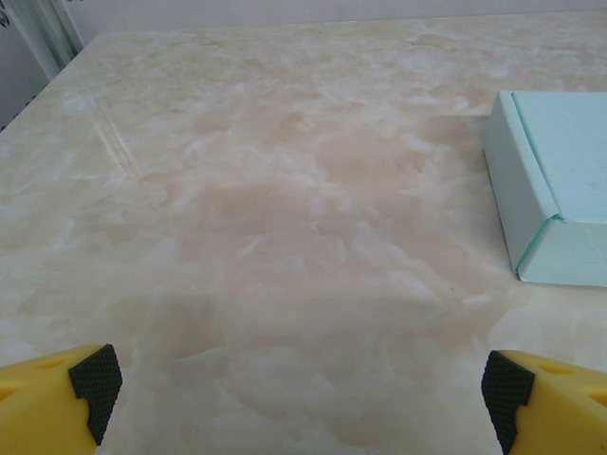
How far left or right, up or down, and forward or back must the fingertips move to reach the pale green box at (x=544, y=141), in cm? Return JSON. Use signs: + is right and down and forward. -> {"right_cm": 12.1, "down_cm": -3.1, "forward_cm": 11.5}
